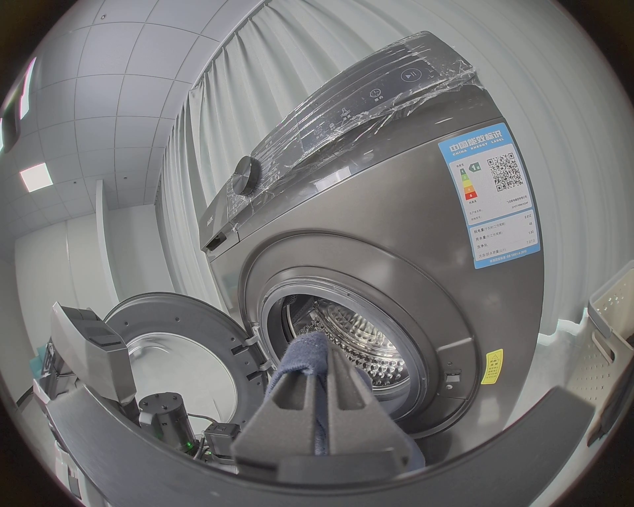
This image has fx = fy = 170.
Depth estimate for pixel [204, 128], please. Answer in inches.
I'd say 42.0 in.
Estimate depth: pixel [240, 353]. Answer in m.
Somewhere near 0.336 m.
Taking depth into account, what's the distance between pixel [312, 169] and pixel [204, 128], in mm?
Roughly 1610 mm.
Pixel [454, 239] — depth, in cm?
Pixel [454, 239] sits about 12.2 cm away.
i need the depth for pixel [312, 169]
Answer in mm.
Maybe 177 mm.
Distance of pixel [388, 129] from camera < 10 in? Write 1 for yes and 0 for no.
1
